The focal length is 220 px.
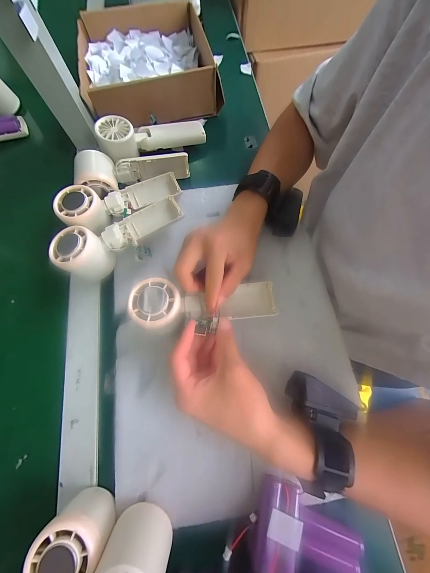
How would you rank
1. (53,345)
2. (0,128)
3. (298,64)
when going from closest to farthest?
(0,128) < (298,64) < (53,345)

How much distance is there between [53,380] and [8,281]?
34.1 cm

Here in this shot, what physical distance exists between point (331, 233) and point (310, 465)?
24.6cm

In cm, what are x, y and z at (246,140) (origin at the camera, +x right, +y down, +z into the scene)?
(5.6, -25.8, 38.6)

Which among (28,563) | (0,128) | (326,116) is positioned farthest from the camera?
(0,128)

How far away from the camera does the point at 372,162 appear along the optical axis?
210 mm

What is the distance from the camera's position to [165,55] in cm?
39.4

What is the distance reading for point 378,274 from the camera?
226 millimetres

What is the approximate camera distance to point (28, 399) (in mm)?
693

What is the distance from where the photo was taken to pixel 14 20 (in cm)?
23.2

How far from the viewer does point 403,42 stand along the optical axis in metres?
0.173

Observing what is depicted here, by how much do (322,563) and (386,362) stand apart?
0.205m

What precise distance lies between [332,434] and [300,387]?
0.152ft

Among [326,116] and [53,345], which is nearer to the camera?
[326,116]

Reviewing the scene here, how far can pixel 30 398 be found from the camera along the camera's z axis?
0.697m

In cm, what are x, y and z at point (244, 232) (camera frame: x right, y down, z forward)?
(3.3, -6.2, 24.8)

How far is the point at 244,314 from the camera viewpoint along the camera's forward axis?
0.860ft

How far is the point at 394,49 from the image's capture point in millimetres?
179

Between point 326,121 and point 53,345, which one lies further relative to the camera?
point 53,345

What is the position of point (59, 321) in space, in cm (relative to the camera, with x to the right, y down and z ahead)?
(-53.3, 11.7, 78.5)

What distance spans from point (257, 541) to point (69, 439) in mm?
216

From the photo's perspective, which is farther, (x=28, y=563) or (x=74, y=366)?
(x=74, y=366)

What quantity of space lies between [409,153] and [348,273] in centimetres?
12.6
